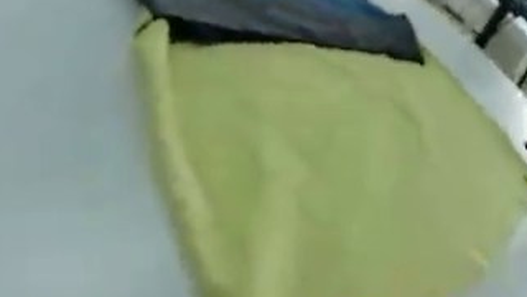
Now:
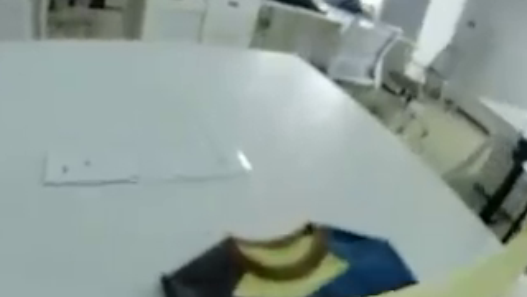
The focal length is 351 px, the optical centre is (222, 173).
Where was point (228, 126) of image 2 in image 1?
out of view
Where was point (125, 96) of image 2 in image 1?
out of view
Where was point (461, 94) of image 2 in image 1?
out of view
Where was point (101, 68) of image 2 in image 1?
out of view
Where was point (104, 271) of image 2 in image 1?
out of view
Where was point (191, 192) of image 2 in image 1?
out of view
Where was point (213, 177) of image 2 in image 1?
out of view
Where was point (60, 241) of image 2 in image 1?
out of view
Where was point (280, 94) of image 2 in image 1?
out of view
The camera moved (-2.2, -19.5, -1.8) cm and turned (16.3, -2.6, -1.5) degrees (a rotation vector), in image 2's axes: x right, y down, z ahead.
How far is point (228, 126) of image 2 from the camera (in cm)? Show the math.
Match in image 1: out of view, so can't triangulate
Depth ~ 61.7 cm
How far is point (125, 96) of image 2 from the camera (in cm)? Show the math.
Match in image 1: out of view, so can't triangulate
Depth ~ 63.2 cm
